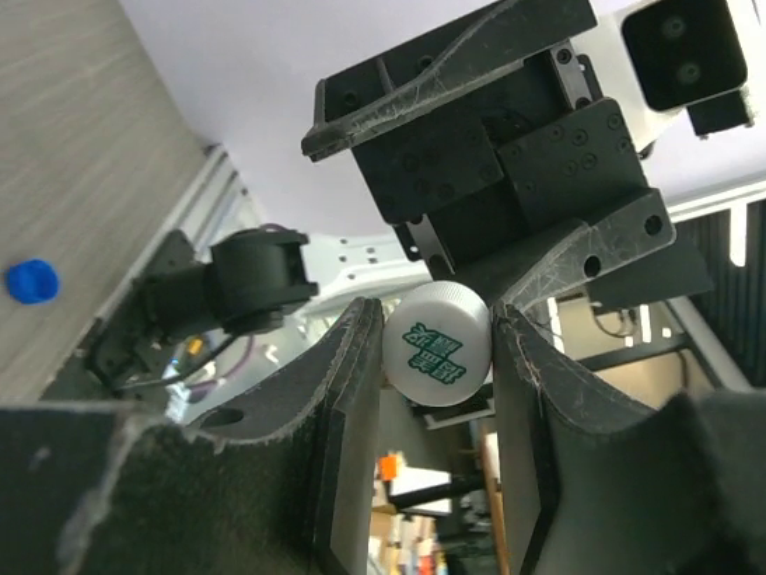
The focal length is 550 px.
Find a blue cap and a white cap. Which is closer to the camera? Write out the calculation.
Blue cap: pixel (34, 283), depth ≈ 37.4 cm
White cap: pixel (436, 344), depth ≈ 13.3 cm
Depths: 13.3 < 37.4
Closer to the camera: white cap
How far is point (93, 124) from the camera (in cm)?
49.7
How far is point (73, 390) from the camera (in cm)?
39.4
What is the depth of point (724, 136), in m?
0.79
